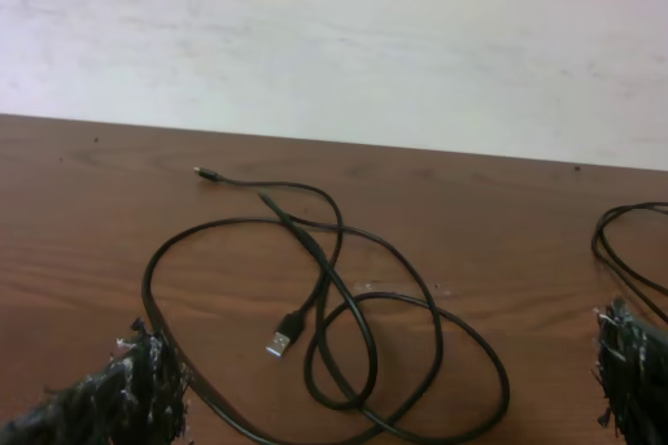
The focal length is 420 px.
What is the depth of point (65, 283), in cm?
32.4
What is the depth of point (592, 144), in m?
0.62
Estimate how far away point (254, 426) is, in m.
0.25
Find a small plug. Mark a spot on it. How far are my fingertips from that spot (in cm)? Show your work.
Where the fingertips would meet: pixel (376, 364), depth ≈ 9.5 cm
Small plug: pixel (291, 328), depth ≈ 30.4 cm
Forward = object depth - fingertip depth = 30.4 - 9.5 = 20.9 cm
Right of the fingertips ≈ -6.2 cm
Down from the fingertips ≈ 5.1 cm
Distance = sqrt(forward^2 + right^2 + down^2) = sqrt(20.9^2 + (-6.2)^2 + 5.1^2) = 22.4 cm
